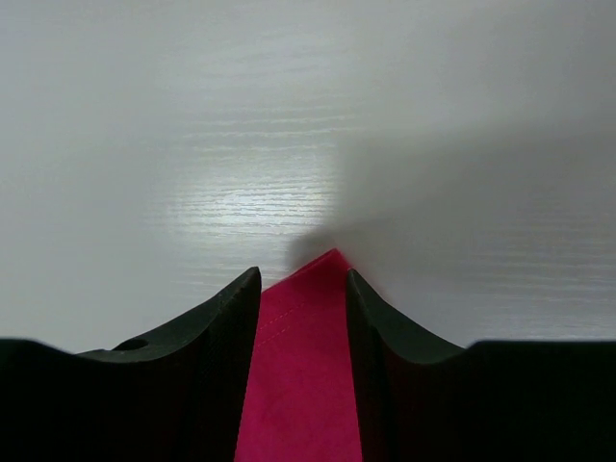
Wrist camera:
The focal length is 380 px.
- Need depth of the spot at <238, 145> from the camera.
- ~6.4 in.
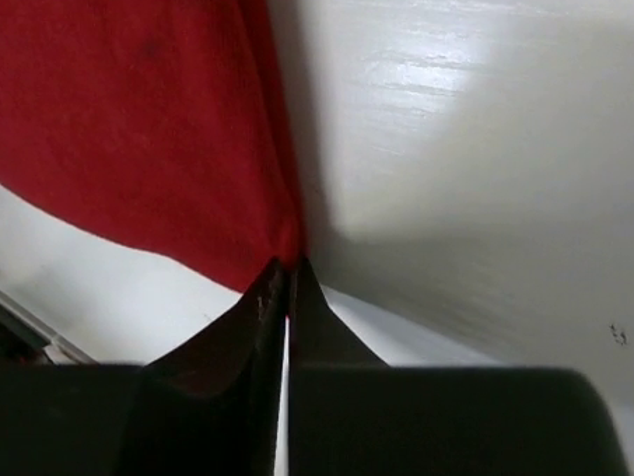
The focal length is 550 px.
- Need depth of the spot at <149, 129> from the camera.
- ~5.7 in.
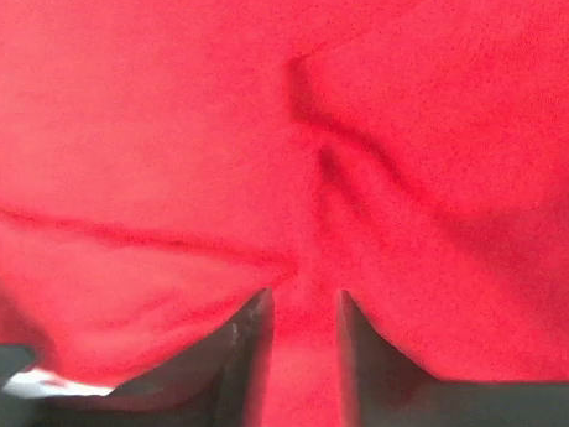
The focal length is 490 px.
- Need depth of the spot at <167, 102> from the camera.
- ~10.0 in.
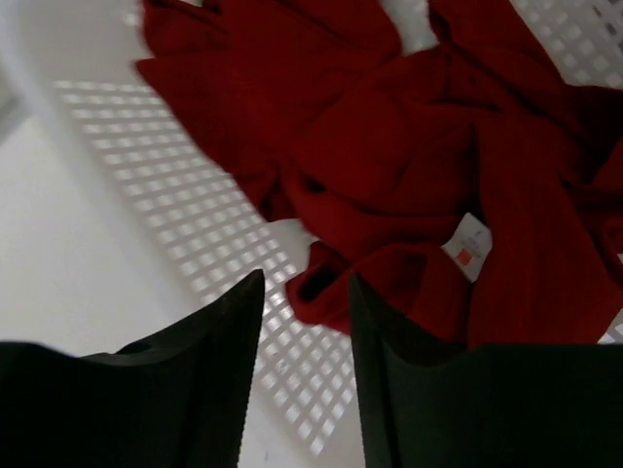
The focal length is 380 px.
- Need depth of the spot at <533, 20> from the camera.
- ~8.1 in.
